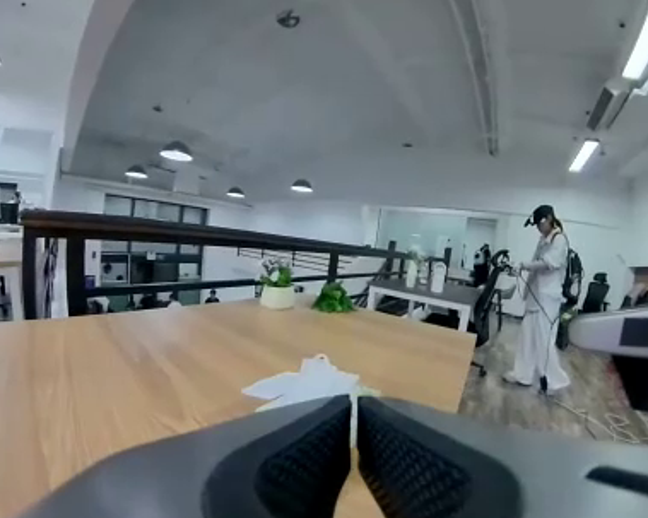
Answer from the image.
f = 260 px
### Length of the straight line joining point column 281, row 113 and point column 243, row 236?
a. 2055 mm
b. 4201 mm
b.

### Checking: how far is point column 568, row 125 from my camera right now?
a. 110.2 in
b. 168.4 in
a.

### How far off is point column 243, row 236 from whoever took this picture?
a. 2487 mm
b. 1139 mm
b.

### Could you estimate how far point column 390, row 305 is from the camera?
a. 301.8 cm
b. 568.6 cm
a.

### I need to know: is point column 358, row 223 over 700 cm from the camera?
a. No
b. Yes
a.

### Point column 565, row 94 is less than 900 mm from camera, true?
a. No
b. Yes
a.

